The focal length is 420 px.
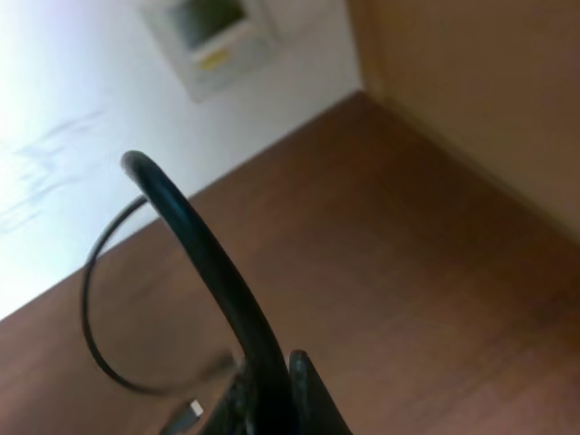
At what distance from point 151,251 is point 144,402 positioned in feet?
0.66

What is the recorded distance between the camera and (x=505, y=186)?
47.7 cm

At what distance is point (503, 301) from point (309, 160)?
30.5 cm

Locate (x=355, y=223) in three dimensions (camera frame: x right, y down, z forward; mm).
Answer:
(79, 7, 509)

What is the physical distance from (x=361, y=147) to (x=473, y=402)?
341 millimetres

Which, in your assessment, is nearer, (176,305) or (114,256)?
(176,305)

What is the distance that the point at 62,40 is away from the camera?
0.41 meters

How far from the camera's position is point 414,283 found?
444 millimetres

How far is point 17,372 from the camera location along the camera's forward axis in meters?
0.52

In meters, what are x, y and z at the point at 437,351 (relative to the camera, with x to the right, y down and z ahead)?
(0.141, 0.128, 0.398)

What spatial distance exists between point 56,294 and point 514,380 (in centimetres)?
56.7

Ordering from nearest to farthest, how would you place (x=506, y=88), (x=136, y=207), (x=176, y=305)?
(x=506, y=88) < (x=176, y=305) < (x=136, y=207)

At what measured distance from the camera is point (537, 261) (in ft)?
1.38

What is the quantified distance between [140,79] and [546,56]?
406mm

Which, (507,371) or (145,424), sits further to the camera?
(145,424)

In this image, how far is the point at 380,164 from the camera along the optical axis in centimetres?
55.2

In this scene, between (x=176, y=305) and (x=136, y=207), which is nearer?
(x=176, y=305)

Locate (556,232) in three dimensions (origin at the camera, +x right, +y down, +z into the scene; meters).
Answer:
(0.276, 0.015, 0.433)

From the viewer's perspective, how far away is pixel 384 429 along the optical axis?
37.3 centimetres

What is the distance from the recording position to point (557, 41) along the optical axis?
330 mm

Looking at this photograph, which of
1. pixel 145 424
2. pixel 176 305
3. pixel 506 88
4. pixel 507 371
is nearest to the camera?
pixel 507 371

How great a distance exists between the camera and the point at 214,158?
1.948 feet

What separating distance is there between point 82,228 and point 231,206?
203mm
